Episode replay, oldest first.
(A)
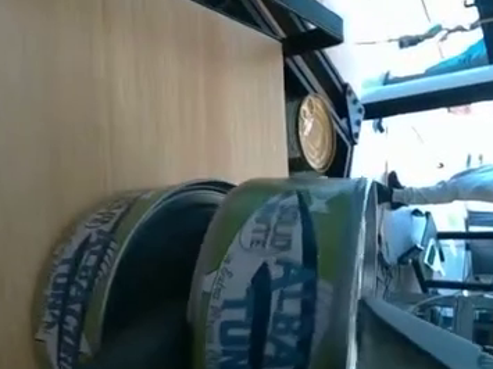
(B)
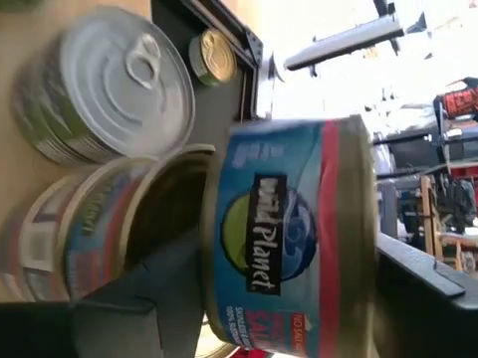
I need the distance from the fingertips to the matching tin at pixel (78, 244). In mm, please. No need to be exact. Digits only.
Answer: 74
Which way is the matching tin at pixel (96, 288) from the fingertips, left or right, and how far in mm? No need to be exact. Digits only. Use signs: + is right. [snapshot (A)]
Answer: -44
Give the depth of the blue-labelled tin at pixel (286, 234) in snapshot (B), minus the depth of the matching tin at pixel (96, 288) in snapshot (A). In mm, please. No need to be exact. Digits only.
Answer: -28
